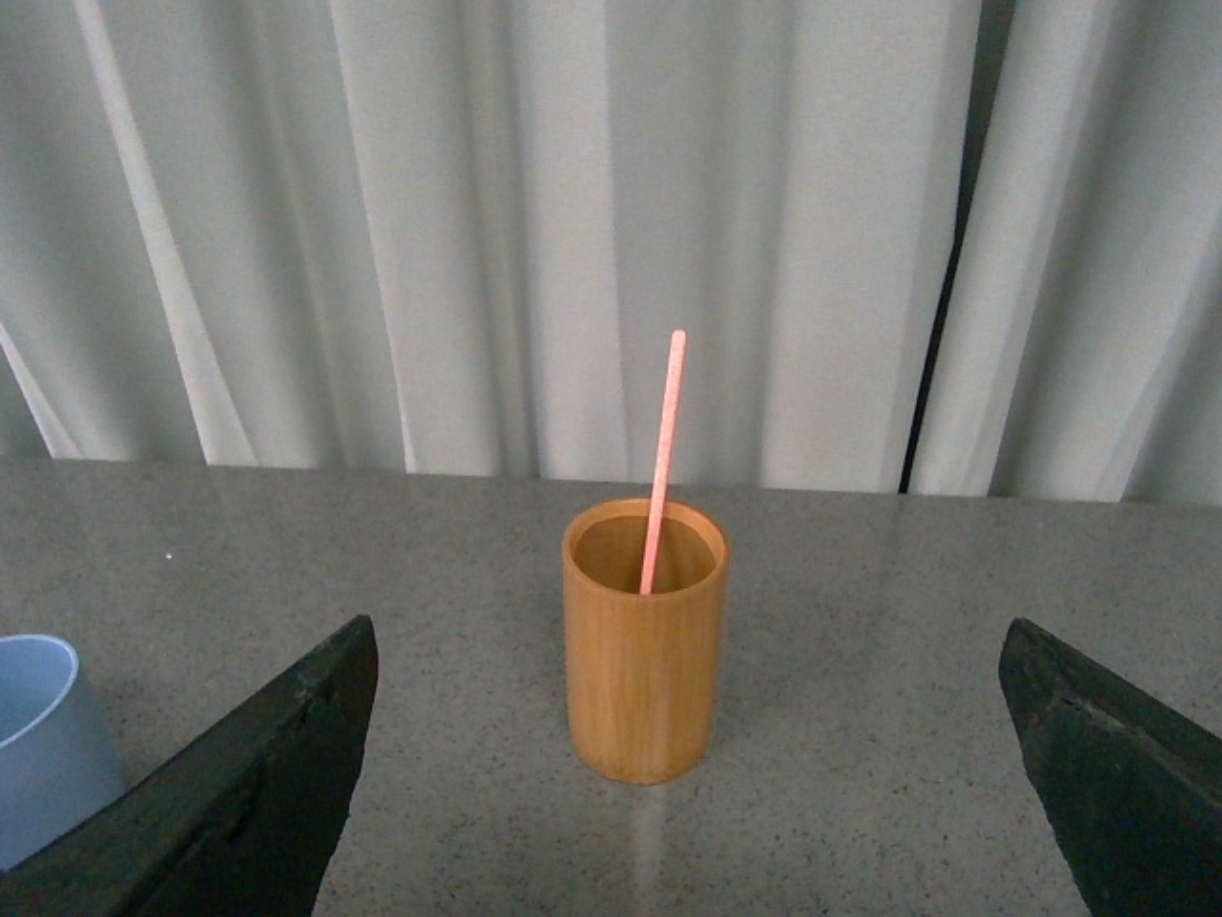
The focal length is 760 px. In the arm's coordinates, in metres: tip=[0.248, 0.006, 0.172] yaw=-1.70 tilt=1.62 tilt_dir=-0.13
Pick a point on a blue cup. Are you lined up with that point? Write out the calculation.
Blue cup: pixel (62, 774)
Spot straight below the gripper: below the picture
Offset right in the picture ≈ -0.254 m
Offset up in the picture ≈ 0.151 m
Picture right, in the arm's axes = (cos(yaw), sin(yaw)) = (cos(-1.70), sin(-1.70)) = (-0.129, -0.992)
Picture up, in the arm's axes = (-sin(yaw), cos(yaw)) = (0.992, -0.129)
Move = offset right * picture right + offset up * picture up = -0.254 * (-0.129, -0.992) + 0.151 * (0.992, -0.129) = (0.183, 0.232) m
New position = tip + move = (0.248, 0.006) + (0.183, 0.232) = (0.431, 0.238) m
Distance to move = sqrt(0.183^2 + 0.232^2) = 0.295 m
Lined up (within 0.02 m)? 0.295 >= 0.02, so no
